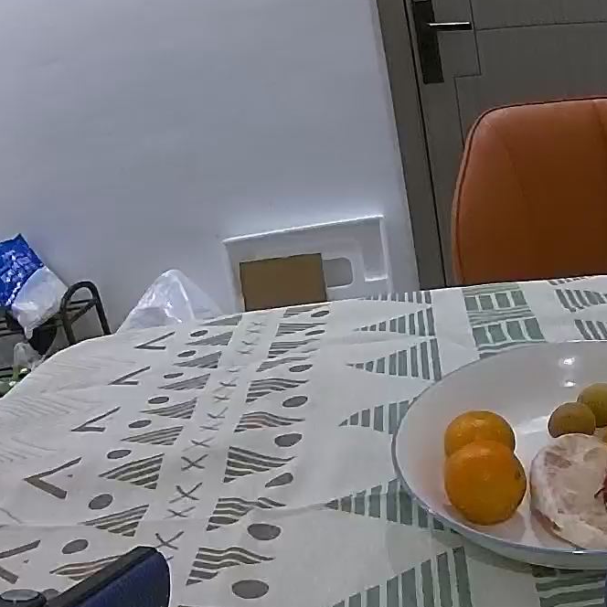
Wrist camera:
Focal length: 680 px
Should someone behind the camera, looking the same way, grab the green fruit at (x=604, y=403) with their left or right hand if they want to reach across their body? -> left
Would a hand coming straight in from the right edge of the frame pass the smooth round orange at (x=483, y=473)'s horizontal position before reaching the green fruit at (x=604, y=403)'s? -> no
